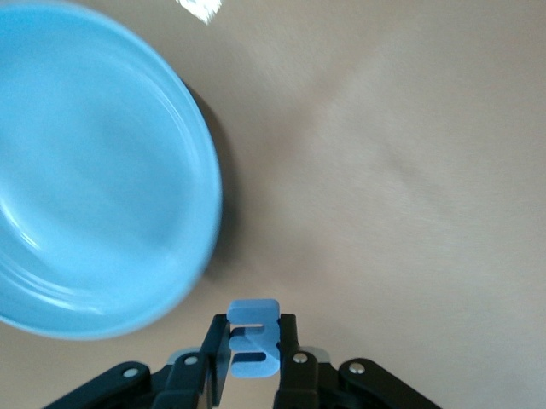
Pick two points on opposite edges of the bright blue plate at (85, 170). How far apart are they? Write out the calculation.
True size ≈ 18.9 cm
Opposite edges: (110, 20), (110, 336)
Size in the image = 336 - 20 = 316 px
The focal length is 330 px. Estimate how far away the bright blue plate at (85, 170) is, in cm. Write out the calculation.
Depth = focal length * true size / size in the image = 330 * 18.9 / 316 = 19.7 cm
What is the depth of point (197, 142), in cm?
19.8
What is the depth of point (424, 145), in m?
0.203
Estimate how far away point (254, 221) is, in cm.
21.8
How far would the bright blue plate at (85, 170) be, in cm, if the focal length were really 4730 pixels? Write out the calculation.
Depth = focal length * true size / size in the image = 4730 * 18.9 / 316 = 282.9 cm
